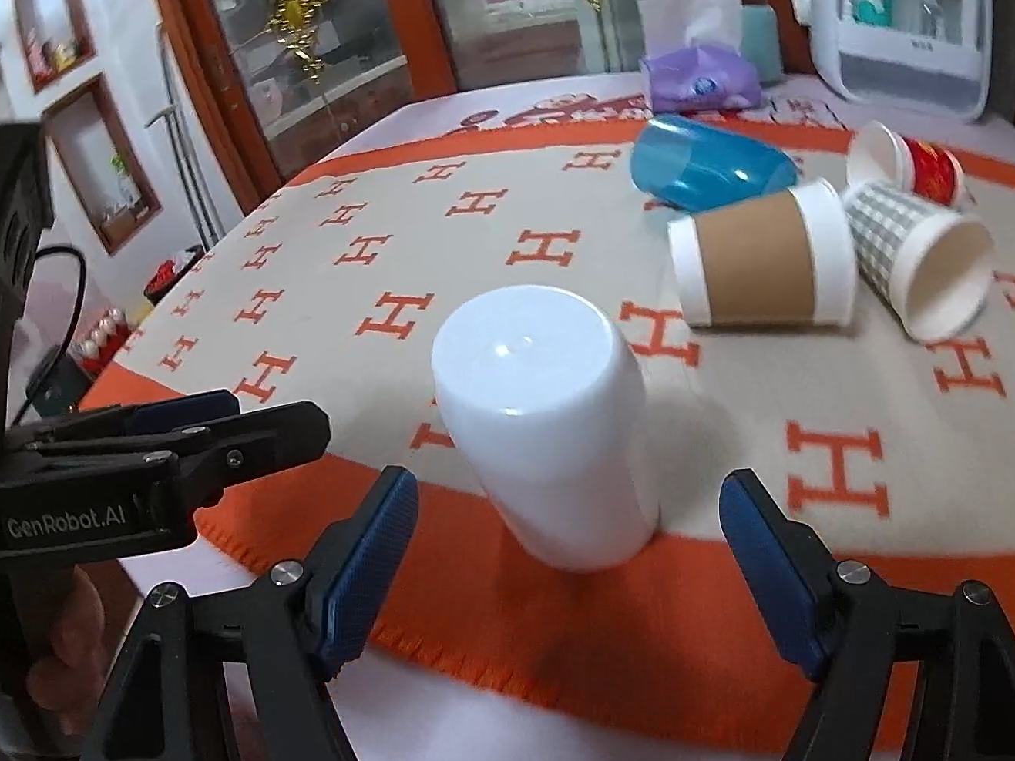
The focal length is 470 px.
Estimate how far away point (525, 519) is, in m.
0.142
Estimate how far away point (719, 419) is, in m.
0.206
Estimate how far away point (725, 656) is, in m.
0.134
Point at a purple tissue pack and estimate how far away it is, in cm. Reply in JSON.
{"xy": [703, 78], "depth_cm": 47.7}
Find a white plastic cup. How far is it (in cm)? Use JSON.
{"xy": [549, 421], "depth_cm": 11.1}
